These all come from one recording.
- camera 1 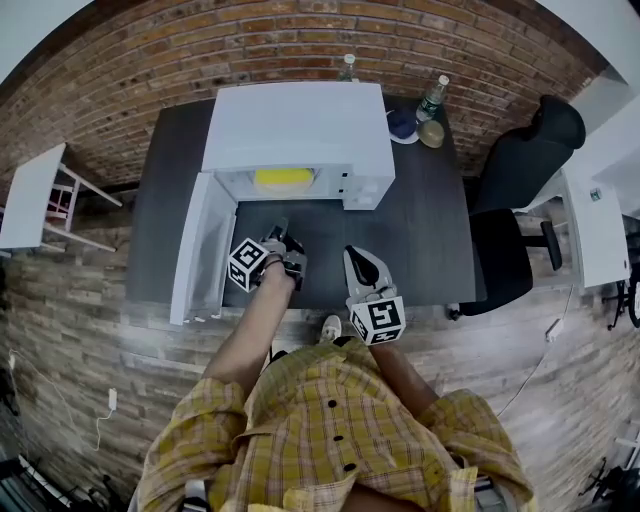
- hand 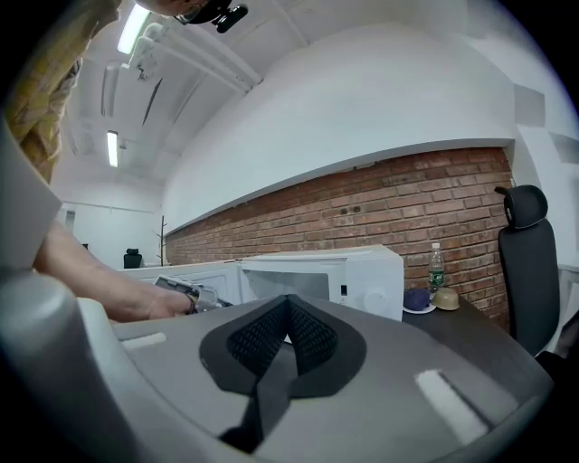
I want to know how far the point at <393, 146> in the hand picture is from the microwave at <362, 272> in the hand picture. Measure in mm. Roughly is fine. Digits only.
626
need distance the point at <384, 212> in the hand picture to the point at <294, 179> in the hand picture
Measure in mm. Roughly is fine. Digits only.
527
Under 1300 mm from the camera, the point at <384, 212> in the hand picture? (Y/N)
Y
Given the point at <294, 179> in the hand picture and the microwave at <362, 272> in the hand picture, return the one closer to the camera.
microwave at <362, 272> in the hand picture
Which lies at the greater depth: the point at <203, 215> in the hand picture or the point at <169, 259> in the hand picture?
point at <169, 259> in the hand picture
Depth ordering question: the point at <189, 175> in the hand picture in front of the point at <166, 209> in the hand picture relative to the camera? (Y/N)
Y
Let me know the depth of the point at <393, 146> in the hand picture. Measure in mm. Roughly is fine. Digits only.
478
